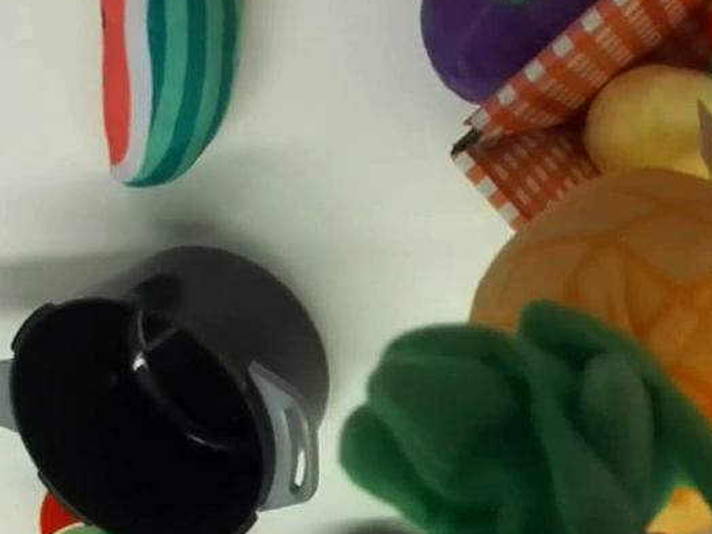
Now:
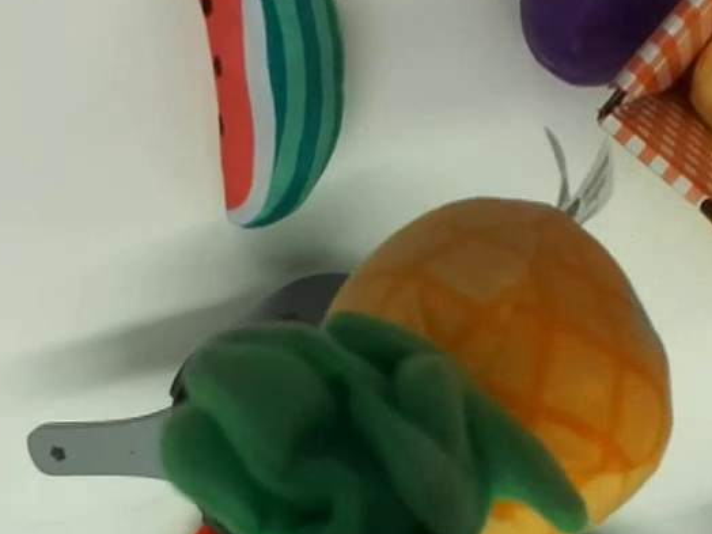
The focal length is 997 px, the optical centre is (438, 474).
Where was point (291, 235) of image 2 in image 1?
[175, 200]
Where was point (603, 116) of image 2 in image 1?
[457, 151]
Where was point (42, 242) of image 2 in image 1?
out of view
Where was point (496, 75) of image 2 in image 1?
[398, 73]
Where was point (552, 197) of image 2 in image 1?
[442, 209]
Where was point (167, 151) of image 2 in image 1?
[55, 92]
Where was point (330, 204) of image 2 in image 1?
[217, 176]
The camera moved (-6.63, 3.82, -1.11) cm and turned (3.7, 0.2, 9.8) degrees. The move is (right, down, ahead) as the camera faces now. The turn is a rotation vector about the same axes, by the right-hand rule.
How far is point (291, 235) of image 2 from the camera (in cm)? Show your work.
In image 1: (175, 200)
Lens distortion: small
With the camera's turn undone = (175, 200) rotated by (-3.7, -0.2, -9.8) degrees = (138, 316)
Disparity in x = 138 − 291 = -153 px
Pixels from centre = 138 − 438 = -300 px
Depth = (focal length × move right − pixels from centre × move ahead) / disparity = (997 × (-6.63) − (-300) × (-1.11)) / (-153) = (-6610.11 − 333) / (-153) = -6943.11 / (-153) = 45.4 cm
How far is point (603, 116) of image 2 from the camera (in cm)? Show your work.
In image 1: (457, 151)
Lens distortion: small
With the camera's turn undone = (457, 151) rotated by (-3.7, -0.2, -9.8) degrees = (404, 222)
Disparity in x = 404 − 603 = -199 px
Pixels from centre = 404 − 438 = -34 px
Depth = (focal length × move right − pixels from centre × move ahead) / disparity = (997 × (-6.63) − (-34) × (-1.11)) / (-199) = (-6610.11 − 37.74) / (-199) = -6647.85 / (-199) = 33.4 cm
